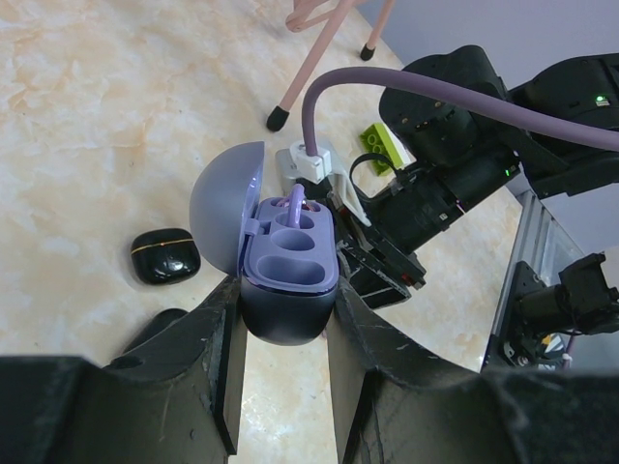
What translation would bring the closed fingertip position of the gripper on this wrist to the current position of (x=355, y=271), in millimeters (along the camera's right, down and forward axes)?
(46, 13, 201)

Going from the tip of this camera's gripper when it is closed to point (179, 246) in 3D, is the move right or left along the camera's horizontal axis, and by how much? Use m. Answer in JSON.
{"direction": "left", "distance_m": 0.095}

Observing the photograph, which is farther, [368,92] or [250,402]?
[368,92]

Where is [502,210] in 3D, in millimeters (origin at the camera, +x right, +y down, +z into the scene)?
(334, -38, 742)

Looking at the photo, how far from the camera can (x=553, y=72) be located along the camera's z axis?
0.284m

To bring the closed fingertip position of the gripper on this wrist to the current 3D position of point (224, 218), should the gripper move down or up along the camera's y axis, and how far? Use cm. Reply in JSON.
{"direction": "up", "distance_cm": 2.3}

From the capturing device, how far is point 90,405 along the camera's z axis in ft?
0.111

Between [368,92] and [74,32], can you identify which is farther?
[368,92]

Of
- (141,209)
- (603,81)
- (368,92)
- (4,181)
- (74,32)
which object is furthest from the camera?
(368,92)

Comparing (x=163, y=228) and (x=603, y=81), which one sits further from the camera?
(x=163, y=228)

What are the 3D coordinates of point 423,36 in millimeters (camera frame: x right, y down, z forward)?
(201, -348, 751)

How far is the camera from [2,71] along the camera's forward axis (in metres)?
0.322

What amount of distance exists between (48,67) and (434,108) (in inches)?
12.68

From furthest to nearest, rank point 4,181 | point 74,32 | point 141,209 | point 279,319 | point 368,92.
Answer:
point 368,92 → point 74,32 → point 141,209 → point 4,181 → point 279,319

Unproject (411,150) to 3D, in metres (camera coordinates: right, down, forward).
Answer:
(0.073, -0.059, 0.305)

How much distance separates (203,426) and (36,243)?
291mm

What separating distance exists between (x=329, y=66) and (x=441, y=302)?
0.364 meters

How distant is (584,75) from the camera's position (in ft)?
0.892

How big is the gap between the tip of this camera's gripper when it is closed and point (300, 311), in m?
0.040

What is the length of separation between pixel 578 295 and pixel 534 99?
0.354 metres

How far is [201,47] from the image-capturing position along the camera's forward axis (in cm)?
46.9

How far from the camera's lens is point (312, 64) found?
44.6 cm

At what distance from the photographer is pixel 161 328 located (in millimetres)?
297

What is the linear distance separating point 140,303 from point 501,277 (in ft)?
1.757

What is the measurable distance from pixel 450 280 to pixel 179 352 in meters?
0.533

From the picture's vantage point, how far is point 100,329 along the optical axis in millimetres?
291

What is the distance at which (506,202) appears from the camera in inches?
29.96
